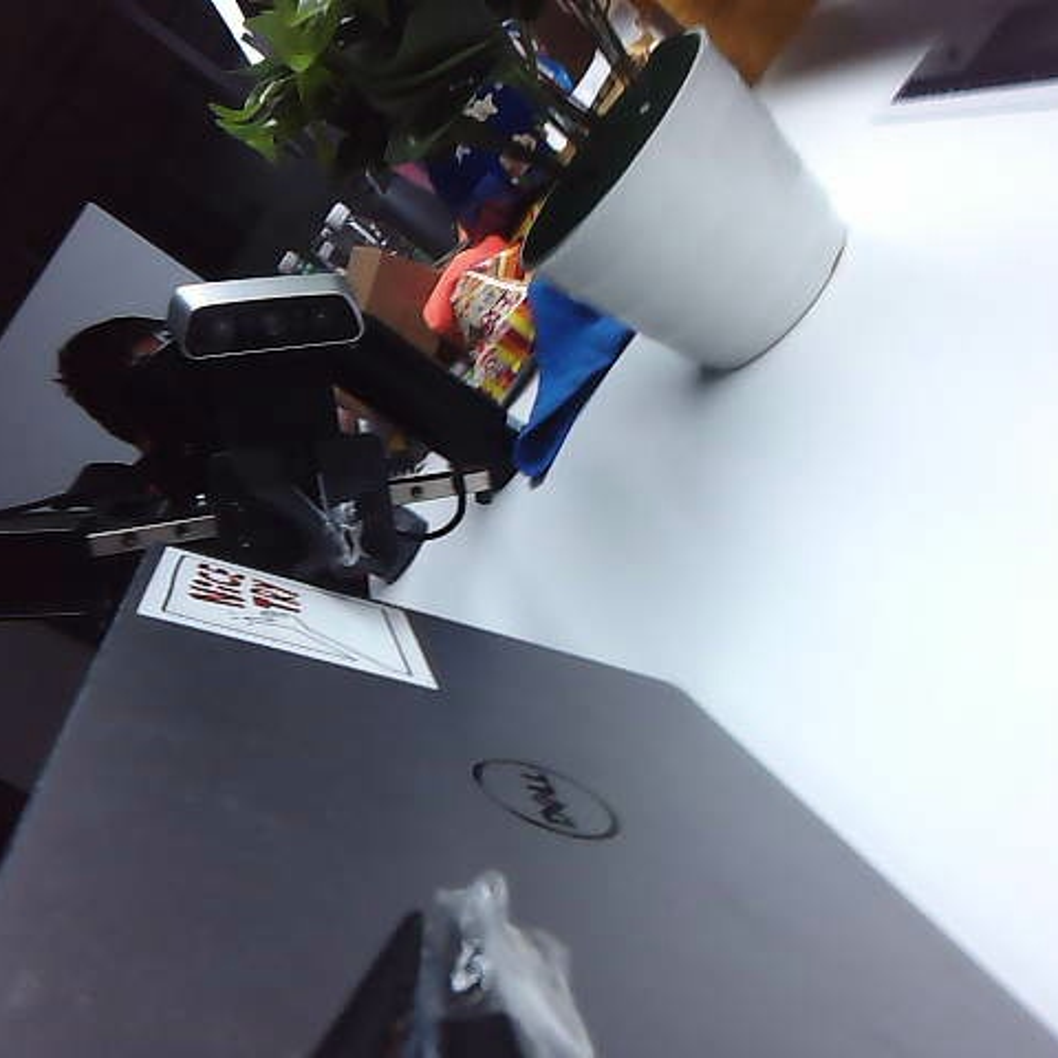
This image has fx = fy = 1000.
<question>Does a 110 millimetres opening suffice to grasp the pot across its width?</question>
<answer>no</answer>
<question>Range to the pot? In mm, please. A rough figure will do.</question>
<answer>459</answer>
